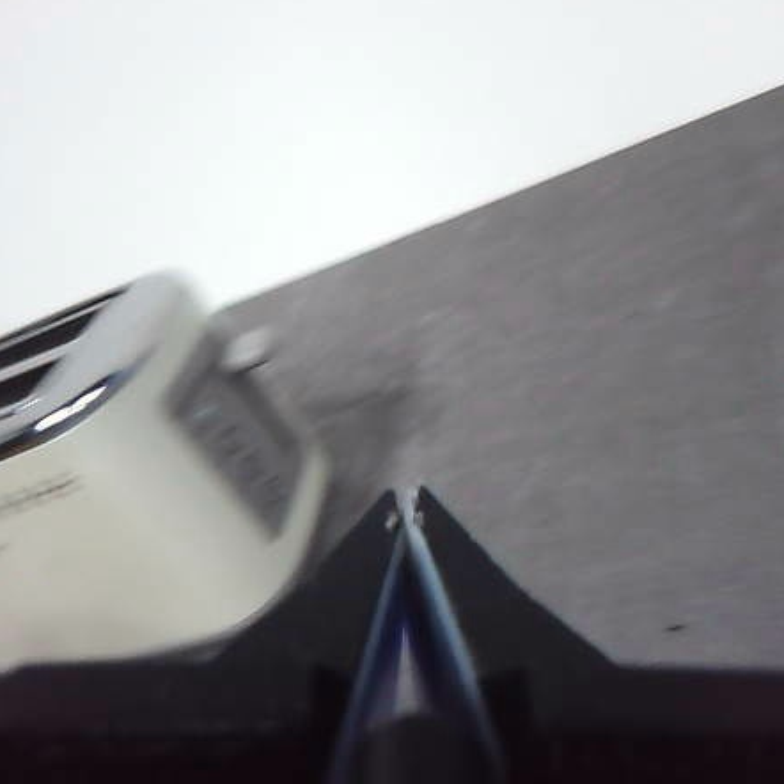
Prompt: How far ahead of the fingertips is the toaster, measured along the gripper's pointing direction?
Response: 23 cm.

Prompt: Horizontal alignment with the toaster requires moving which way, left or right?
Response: Left.

